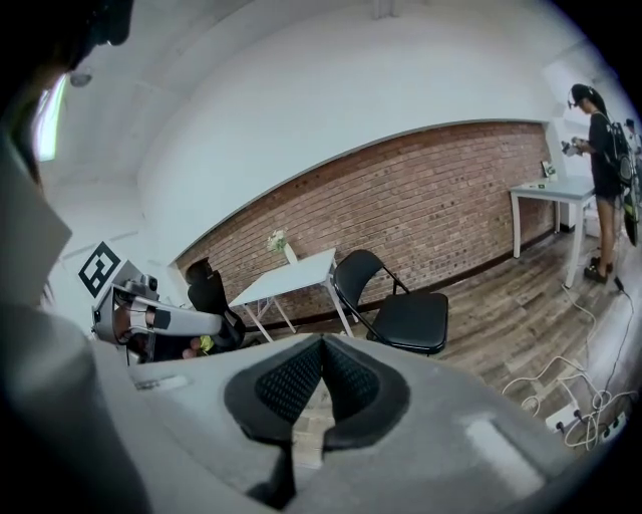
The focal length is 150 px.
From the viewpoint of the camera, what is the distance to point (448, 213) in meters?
1.065

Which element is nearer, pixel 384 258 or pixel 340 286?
pixel 340 286

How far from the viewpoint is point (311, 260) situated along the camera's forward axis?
1.251 m

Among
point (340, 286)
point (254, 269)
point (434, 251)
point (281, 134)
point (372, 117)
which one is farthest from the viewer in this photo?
point (254, 269)

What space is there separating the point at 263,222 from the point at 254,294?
2.307 ft

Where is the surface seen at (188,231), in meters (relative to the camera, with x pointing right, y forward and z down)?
(-1.557, 1.395, -0.293)

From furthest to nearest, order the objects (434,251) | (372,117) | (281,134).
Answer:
(434,251), (281,134), (372,117)

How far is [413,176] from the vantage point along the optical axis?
40.70 inches

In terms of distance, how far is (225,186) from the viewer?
1159 millimetres

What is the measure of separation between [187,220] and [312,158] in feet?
4.998

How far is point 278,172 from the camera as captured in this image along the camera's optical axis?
1.065m

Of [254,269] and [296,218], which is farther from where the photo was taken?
[254,269]

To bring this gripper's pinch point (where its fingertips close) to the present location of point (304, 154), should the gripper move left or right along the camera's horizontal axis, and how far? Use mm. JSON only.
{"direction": "left", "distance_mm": 138}

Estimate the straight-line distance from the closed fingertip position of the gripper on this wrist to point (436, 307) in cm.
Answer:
85.3

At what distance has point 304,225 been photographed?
131.4 cm

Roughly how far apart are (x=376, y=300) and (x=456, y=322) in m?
0.740

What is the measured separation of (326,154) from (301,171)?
22.1 centimetres

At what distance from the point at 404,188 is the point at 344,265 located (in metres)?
0.862

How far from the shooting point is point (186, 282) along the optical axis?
1.890m

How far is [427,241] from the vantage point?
3.864 feet

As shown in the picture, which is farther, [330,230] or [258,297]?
[330,230]

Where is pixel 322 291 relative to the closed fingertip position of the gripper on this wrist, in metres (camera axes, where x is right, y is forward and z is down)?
(-0.009, 1.391, 0.293)

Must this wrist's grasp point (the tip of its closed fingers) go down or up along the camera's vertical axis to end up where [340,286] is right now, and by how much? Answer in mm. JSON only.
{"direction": "down", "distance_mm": 81}

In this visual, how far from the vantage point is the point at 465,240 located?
3.608 feet

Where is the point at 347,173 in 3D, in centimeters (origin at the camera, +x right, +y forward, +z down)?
(18.6, 111.7, -66.5)

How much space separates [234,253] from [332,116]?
61.95 inches

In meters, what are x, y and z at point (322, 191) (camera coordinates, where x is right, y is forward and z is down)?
(-0.013, 1.195, -0.539)
